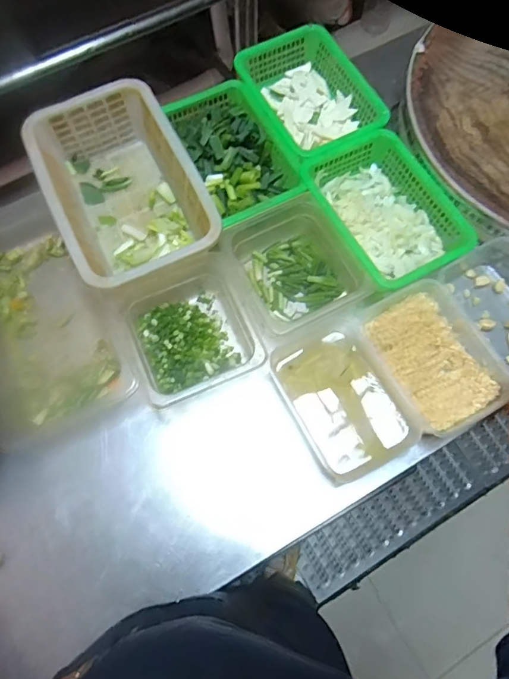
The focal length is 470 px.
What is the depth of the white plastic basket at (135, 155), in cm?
63.5
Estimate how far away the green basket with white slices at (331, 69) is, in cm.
70.6
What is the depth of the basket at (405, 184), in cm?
64.8
